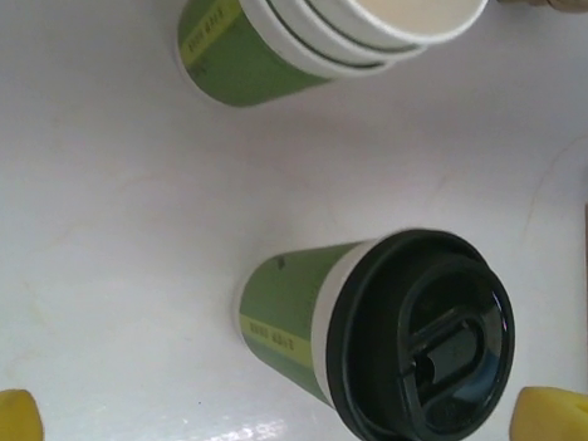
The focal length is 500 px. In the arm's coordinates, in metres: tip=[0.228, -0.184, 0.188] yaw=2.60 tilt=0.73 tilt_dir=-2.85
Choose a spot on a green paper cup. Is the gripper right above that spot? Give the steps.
Green paper cup: pixel (393, 328)
Going straight down, the gripper lands at: (93, 323)
Offset right in the picture ≈ 0.075 m
Offset up in the picture ≈ 0.005 m
Picture right, in the arm's axes = (cos(yaw), sin(yaw)) = (cos(2.60), sin(2.60)) = (-0.857, 0.516)
Picture up, in the arm's axes = (-sin(yaw), cos(yaw)) = (-0.516, -0.857)
Move = offset right × picture right + offset up × picture up = 0.075 × (-0.857, 0.516) + 0.005 × (-0.516, -0.857) = (-0.067, 0.034) m
Goal = tip + move = (0.228, -0.184) + (-0.067, 0.034) = (0.161, -0.150) m
Length of the move = √((-0.067)² + 0.034²) = 0.075 m
Lined up (within 0.02 m)? 0.075 ≥ 0.02, so no
